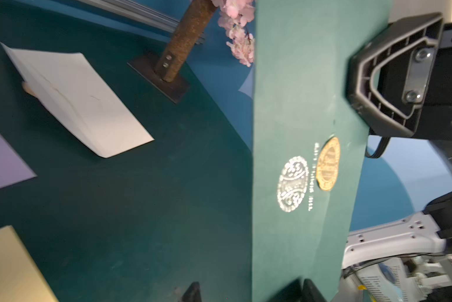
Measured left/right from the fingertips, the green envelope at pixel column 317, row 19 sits 2 cm right.
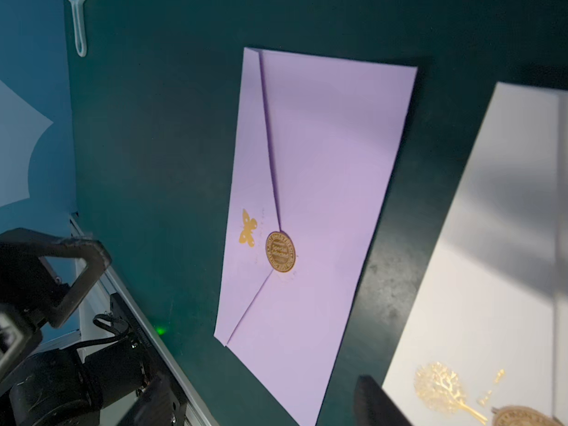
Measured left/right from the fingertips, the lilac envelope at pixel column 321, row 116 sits 3 cm right.
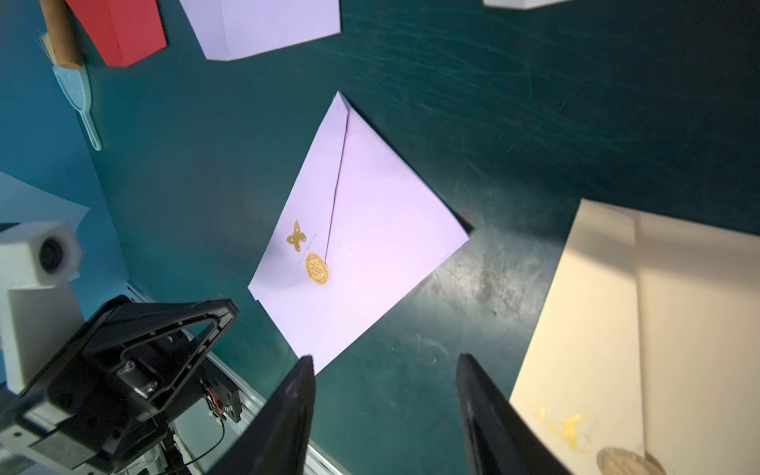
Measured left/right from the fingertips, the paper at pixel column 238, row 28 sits 10 cm left.
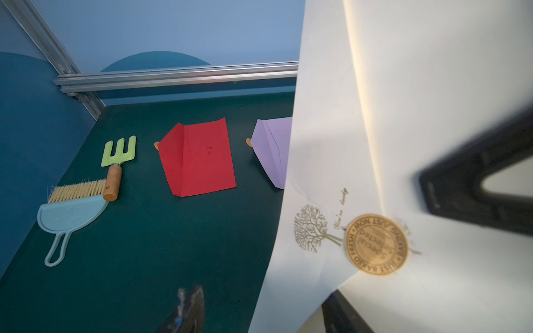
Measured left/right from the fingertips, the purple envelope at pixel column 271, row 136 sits 2 cm right.
